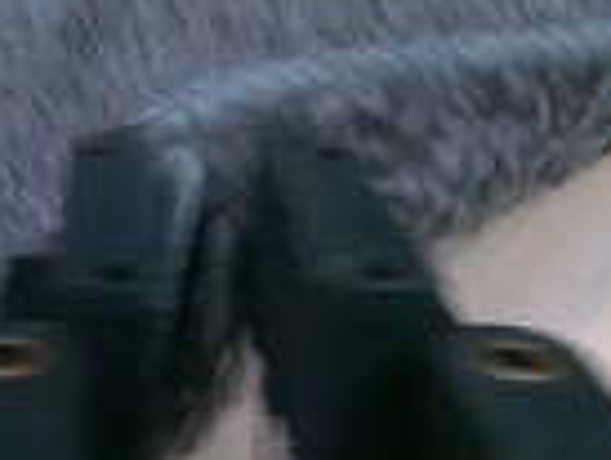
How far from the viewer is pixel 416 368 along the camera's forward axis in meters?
0.079

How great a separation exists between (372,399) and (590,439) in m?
0.018

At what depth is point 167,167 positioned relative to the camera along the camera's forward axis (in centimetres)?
9.7

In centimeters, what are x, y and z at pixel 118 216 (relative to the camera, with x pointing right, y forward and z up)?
(-1.7, 8.8, 0.1)

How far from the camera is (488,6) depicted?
0.200 metres

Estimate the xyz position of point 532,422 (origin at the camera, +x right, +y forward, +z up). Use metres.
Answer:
(0.015, 0.069, -0.013)

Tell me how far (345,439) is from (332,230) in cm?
1.8

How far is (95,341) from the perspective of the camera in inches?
3.07

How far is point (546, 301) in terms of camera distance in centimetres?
16.8

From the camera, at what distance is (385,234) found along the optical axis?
87 millimetres

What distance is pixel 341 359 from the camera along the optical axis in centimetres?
7.9

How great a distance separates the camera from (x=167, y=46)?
0.178 m

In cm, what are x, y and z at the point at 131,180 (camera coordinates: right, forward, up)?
(-1.7, 9.3, 0.5)

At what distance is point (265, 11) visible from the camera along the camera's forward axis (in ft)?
0.616
